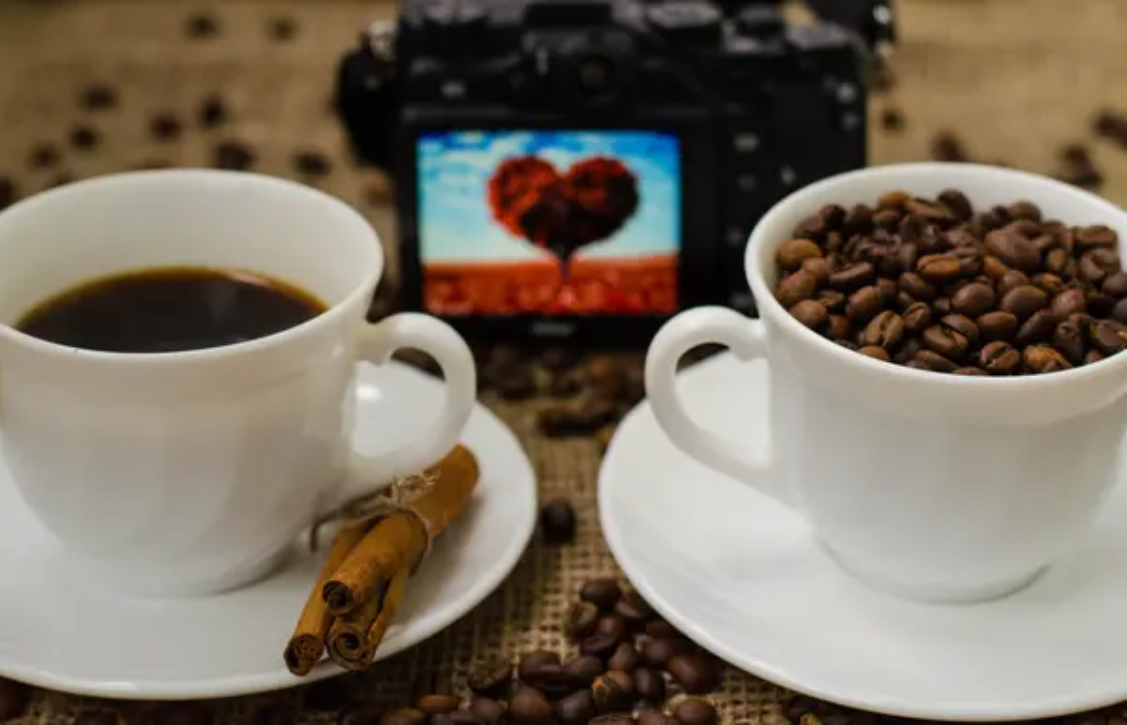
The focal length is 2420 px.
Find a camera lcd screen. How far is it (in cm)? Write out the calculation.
Location: (549, 222)
Edge pixels: (417, 220), (680, 224)
Apparent size = √((680 − 417)² + (224 − 220)²) = 263 px
Physical size ≈ 6.5 cm
Depth = focal length × physical size ÷ apparent size = 2420 × 6.5 ÷ 263 = 59.8 cm
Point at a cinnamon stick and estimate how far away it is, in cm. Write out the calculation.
Location: (401, 538)
Edge pixels: (329, 613), (476, 459)
Apparent size = √((476 − 329)² + (613 − 459)²) = 213 px
Physical size ≈ 4.4 cm
Depth = focal length × physical size ÷ apparent size = 2420 × 4.4 ÷ 213 = 50.0 cm
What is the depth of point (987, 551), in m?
0.485
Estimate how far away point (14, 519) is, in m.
0.521
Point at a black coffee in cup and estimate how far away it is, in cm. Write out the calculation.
Location: (169, 312)
Edge pixels: (19, 320), (324, 305)
Apparent size = √((324 − 19)² + (320 − 305)²) = 305 px
Physical size ≈ 6.5 cm
Depth = focal length × physical size ÷ apparent size = 2420 × 6.5 ÷ 305 = 51.6 cm
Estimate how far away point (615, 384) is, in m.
0.598
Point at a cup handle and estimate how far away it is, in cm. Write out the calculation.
Location: (675, 408)
Edge pixels: (686, 310), (731, 476)
Apparent size = √((731 − 686)² + (476 − 310)²) = 172 px
Physical size ≈ 3.5 cm
Depth = focal length × physical size ÷ apparent size = 2420 × 3.5 ÷ 172 = 49.2 cm
